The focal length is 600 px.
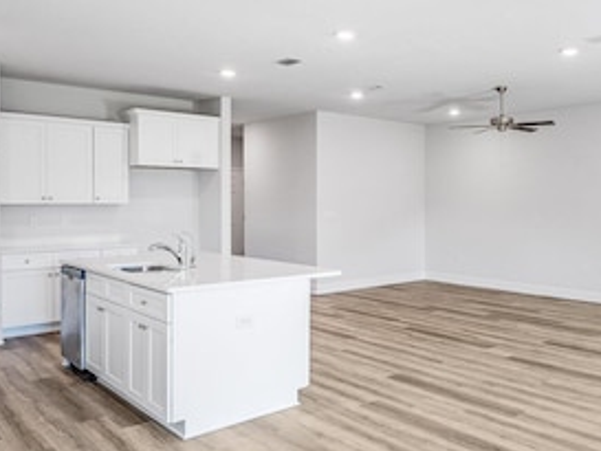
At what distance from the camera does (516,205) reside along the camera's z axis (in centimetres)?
869

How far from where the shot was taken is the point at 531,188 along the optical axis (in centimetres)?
846

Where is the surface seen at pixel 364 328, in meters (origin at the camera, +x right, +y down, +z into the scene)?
(0.75, 1.13, 6.64)

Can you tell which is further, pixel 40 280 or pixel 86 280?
pixel 40 280

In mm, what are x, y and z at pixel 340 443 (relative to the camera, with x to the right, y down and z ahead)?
(268, 1282, 3620)

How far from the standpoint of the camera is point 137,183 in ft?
26.4

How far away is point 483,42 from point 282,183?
5488mm

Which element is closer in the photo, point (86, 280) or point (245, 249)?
point (86, 280)

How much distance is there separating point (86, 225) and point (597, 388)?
233 inches

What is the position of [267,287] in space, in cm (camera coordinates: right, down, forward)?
(-17, 41, 422)

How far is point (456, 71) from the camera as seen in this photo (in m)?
5.83

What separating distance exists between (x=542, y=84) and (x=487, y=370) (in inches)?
134

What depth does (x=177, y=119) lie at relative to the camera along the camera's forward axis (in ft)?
25.2

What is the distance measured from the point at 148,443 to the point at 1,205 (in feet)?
13.6

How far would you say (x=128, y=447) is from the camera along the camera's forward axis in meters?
3.84

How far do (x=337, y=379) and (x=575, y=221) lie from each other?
4.79m

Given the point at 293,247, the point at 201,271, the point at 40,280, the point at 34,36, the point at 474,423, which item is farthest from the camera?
the point at 293,247

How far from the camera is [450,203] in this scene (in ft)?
32.1

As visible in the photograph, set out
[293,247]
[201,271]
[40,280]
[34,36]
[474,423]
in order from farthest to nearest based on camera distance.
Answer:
[293,247] → [40,280] → [34,36] → [201,271] → [474,423]

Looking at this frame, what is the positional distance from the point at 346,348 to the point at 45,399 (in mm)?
2395

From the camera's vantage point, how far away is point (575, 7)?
12.1ft

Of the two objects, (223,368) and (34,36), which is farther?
(34,36)

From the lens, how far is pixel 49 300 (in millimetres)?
7156
